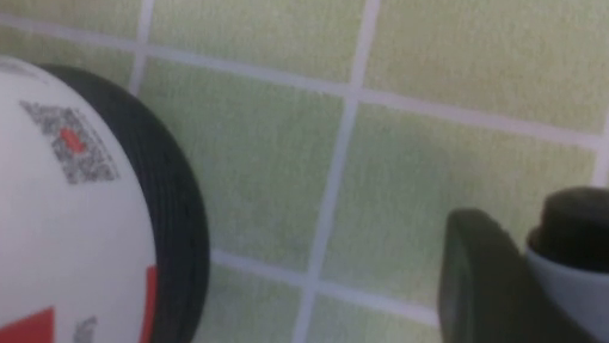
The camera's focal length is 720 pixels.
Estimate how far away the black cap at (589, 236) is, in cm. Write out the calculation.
Real span ≈ 1.2 cm
Endpoints: (589, 188), (589, 270)
Span in the image = 270 − 188 = 82 px
Depth = focal length × real span ÷ span in the image = 720 × 1.2 ÷ 82 = 10.5 cm
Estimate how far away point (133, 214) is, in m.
0.128
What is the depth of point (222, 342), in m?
0.159
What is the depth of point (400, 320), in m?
0.150
